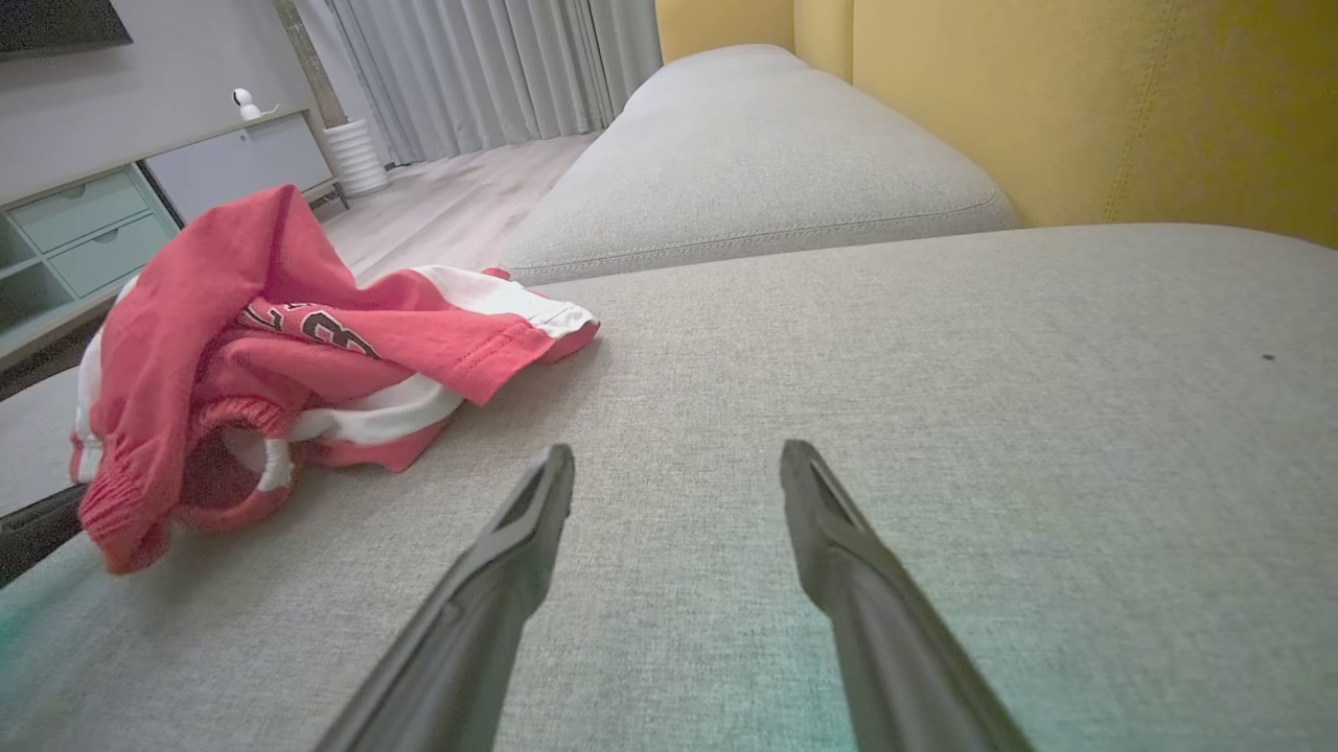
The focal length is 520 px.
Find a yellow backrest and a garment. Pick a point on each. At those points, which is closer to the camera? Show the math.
Yellow backrest: at (1045, 103), depth: about 46.5 cm
Garment: at (283, 355), depth: about 18.2 cm
Compare the depths: 18.2 < 46.5
Closer: garment
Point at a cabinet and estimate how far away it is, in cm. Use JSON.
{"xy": [95, 231], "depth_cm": 153.8}
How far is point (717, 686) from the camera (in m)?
0.126
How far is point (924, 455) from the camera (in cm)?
17.1
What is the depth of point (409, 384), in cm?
20.1
